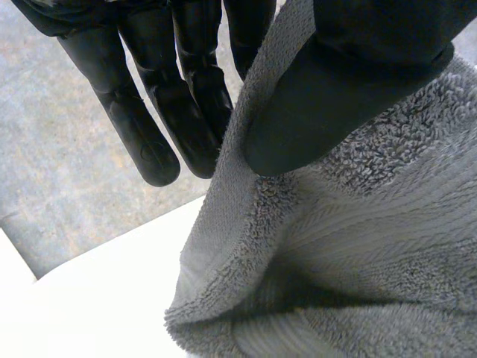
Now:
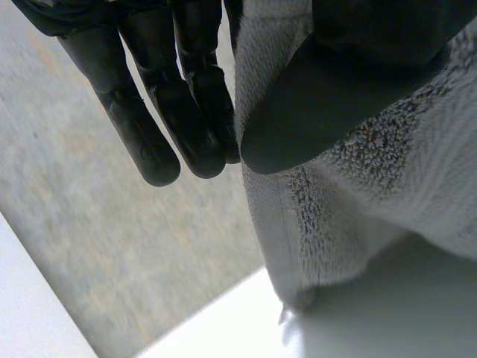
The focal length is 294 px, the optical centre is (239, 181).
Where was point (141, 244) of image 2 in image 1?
[75, 162]
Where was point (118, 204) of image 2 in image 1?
[53, 119]
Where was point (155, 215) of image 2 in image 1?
[92, 137]
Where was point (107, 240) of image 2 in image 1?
[40, 153]
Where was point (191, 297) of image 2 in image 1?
[121, 219]
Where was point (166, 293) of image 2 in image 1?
[97, 212]
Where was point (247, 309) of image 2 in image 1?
[167, 233]
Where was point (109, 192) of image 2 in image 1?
[45, 105]
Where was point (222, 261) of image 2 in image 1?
[155, 190]
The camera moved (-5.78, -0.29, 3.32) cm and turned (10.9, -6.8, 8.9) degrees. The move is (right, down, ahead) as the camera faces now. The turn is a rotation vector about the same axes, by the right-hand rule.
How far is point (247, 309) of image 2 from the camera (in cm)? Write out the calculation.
Match in image 1: (167, 233)
Lens distortion: small
Corrected for the turn = (167, 233) rotated by (-10.9, 6.8, -8.9) degrees = (214, 300)
Shift in x = 214 - 247 = -33 px
Pixels from centre = 214 - 239 = -25 px
Depth = (focal length * move right - pixels from centre * move ahead) / shift = (294 * (-5.78) - (-25) * 3.32) / (-33) = (-1699.32 - (-83)) / (-33) = -1616.32 / (-33) = 49.0 cm
